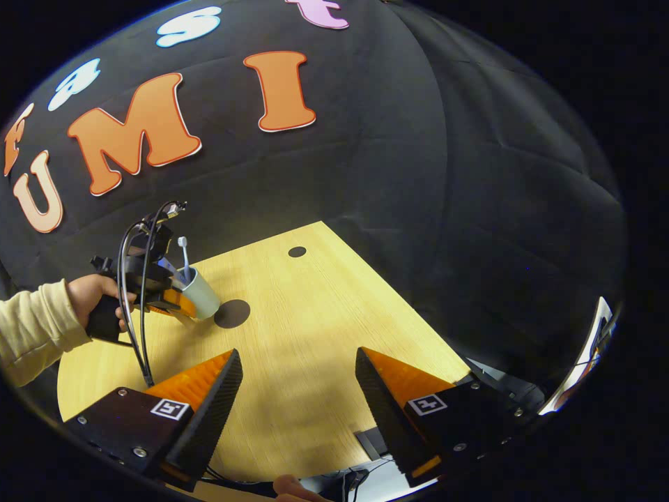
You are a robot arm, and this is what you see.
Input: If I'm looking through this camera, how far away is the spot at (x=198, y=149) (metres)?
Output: 0.332 metres.
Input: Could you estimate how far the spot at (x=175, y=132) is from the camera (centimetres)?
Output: 26.4 centimetres.
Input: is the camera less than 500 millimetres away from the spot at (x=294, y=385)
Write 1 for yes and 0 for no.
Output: 1
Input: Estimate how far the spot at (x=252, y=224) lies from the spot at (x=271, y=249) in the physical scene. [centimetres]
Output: 9.9 centimetres.
